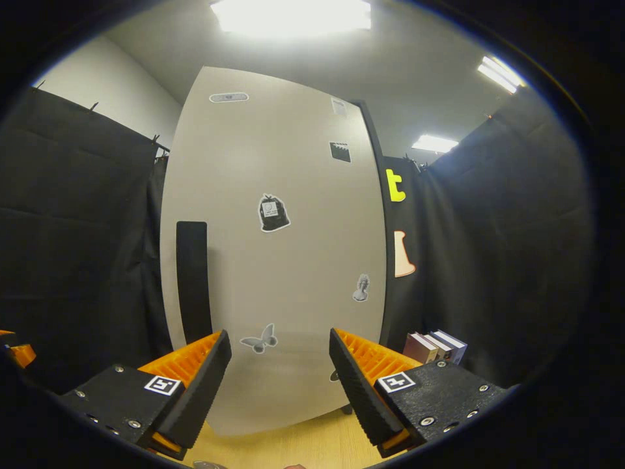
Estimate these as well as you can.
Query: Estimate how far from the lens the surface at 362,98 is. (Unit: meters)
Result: Approximately 1.895 m.
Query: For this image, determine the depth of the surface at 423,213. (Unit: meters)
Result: About 1.209 m.
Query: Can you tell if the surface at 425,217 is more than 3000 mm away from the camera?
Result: No.
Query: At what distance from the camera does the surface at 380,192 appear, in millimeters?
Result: Looks like 380 mm.
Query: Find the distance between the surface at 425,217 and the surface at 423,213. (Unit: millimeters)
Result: approx 35 mm
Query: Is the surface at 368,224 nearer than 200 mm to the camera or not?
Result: No.
